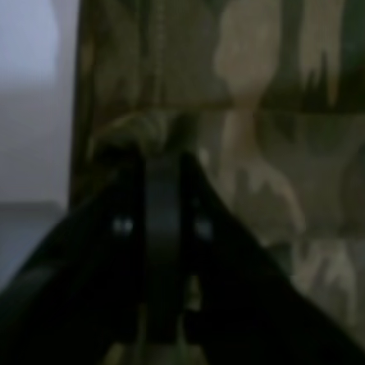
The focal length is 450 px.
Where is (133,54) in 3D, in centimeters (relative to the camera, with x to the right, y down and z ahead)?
(-1.4, -3.6, 12.7)

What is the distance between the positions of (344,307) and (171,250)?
0.216 ft

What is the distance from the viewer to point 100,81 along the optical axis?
0.13m

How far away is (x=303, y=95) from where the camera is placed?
0.13 m

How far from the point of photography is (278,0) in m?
0.13

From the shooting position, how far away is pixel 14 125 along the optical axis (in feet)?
0.46

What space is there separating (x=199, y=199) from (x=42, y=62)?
0.247 ft

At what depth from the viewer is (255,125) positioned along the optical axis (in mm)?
128

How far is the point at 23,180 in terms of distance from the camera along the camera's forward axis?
0.468 feet

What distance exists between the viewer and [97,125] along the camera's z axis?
134 mm

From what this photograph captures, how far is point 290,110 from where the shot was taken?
0.13m

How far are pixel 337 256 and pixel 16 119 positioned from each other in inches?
4.17

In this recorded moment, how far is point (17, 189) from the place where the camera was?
143 mm

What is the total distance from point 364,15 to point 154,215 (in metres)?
0.08

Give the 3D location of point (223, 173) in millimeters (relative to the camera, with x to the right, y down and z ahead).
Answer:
(11, -2, 126)

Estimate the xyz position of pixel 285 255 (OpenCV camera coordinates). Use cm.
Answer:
(3.0, 2.1, 13.0)

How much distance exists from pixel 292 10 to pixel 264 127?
3.3 cm
